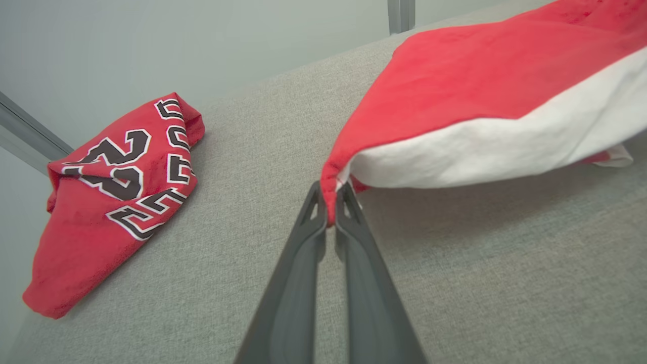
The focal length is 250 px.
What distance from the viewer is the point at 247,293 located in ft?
0.553

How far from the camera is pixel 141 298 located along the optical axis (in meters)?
0.187

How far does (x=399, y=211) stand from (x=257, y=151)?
0.510 ft

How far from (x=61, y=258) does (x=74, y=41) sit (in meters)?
0.604

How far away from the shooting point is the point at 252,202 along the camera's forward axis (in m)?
0.214

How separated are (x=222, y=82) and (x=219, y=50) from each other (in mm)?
82

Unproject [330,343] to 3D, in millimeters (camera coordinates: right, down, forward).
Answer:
(4, 98, 141)

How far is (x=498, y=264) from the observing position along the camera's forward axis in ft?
0.464

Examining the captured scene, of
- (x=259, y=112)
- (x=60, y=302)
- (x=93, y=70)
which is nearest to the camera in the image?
(x=60, y=302)

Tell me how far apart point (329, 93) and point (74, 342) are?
0.327 metres

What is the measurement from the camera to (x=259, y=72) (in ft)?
2.146

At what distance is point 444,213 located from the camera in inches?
6.53

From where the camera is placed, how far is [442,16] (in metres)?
0.637

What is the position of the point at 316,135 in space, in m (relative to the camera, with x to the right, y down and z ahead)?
(-0.006, -0.039, 0.246)

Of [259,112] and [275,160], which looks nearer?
[275,160]

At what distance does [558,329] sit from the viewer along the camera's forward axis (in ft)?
0.392

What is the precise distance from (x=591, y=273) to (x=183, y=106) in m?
0.351

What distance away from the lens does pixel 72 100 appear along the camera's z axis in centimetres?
60.2

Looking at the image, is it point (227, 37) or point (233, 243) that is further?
point (227, 37)

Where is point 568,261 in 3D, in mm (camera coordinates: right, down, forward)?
(141, 50, 133)

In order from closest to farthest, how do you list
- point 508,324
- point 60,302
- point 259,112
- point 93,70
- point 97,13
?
point 508,324 < point 60,302 < point 259,112 < point 97,13 < point 93,70

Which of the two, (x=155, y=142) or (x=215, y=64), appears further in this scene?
(x=215, y=64)

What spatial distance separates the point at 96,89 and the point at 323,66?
2.059 feet
